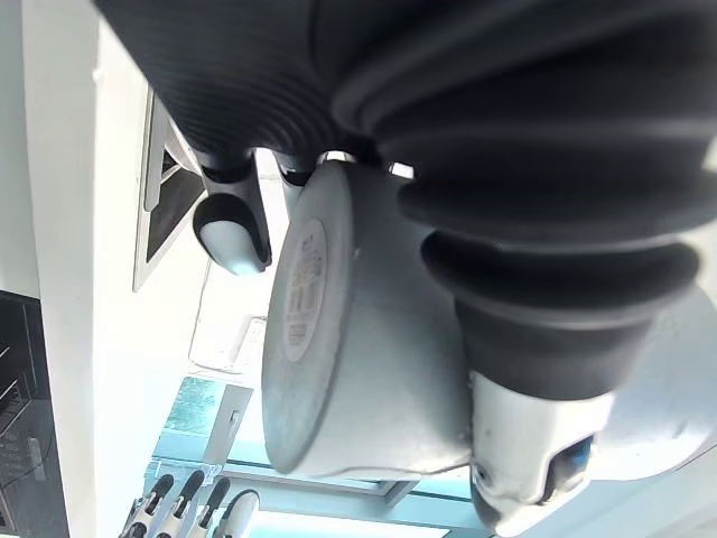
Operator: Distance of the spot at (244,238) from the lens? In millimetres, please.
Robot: 116 mm
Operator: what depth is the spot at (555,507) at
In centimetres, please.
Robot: 8.2 cm
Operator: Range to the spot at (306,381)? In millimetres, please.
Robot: 82 mm
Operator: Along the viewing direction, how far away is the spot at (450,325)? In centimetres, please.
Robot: 7.9 cm
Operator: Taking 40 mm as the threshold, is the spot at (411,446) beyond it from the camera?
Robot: yes
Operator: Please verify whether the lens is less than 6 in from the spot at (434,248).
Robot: yes
